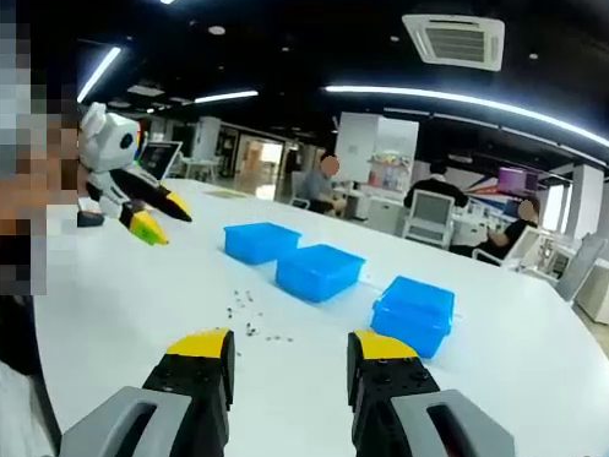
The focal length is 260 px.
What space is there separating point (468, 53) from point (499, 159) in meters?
3.051

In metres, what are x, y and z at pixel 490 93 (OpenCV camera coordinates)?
(2.386, -1.633, 2.310)

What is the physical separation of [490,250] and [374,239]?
4.703 ft

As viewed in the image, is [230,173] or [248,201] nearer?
[248,201]

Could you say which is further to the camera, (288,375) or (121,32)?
(121,32)

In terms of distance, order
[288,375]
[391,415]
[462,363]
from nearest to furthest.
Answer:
[391,415] → [288,375] → [462,363]

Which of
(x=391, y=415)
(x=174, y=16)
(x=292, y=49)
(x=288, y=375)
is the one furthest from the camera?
(x=292, y=49)

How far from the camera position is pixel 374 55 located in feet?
8.198

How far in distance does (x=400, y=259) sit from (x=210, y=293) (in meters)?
0.550

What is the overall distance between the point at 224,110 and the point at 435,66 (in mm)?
3542

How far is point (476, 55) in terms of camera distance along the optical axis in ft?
5.180

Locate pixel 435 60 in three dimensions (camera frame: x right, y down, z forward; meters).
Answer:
(1.349, -1.641, 1.953)

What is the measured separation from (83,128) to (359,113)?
14.625 feet

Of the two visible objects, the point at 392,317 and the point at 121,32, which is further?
the point at 121,32

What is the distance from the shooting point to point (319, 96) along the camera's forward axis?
159.91 inches

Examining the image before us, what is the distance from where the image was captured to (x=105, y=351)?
19.1cm

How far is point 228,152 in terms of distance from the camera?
4322 millimetres

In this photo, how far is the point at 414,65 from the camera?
243.6 cm

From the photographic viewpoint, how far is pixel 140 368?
192 mm

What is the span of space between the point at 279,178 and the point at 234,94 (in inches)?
68.29

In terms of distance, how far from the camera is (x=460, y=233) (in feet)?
7.451

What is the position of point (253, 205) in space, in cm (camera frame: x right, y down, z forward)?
(-24.1, -10.9, 120.1)

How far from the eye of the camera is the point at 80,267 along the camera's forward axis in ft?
1.037
